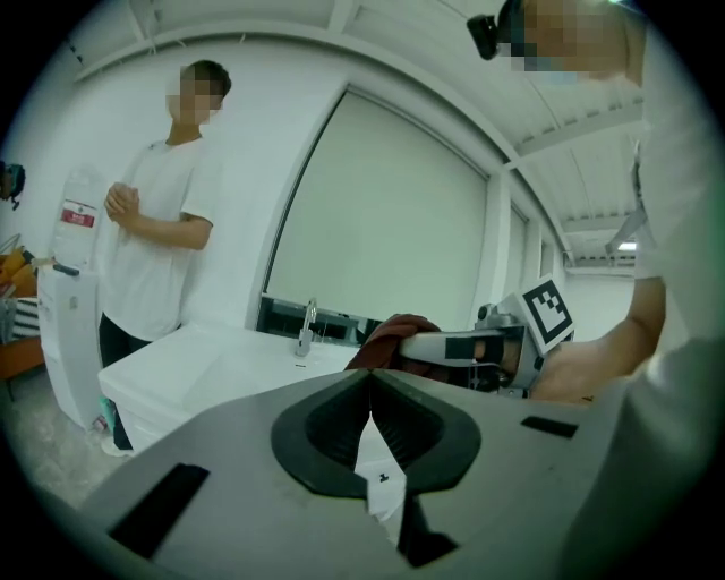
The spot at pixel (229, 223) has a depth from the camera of 584mm.
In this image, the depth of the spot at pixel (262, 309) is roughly 853mm.
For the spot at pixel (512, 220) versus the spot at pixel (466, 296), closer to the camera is the spot at pixel (466, 296).
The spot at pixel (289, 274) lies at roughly 854mm from the camera.
